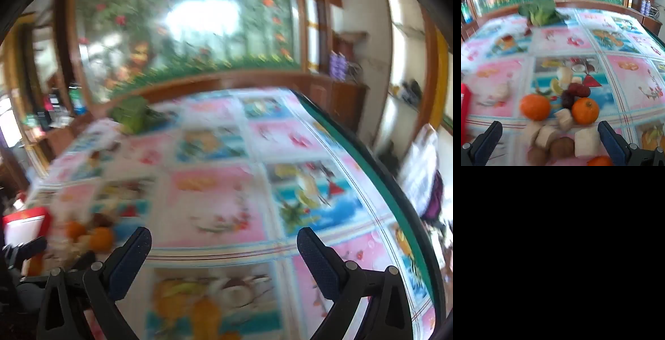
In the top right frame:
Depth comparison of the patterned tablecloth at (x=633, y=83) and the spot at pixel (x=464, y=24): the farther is the spot at pixel (x=464, y=24).
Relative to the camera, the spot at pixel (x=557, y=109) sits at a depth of 0.142 meters.
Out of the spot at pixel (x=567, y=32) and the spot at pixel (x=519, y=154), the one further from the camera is the spot at pixel (x=567, y=32).
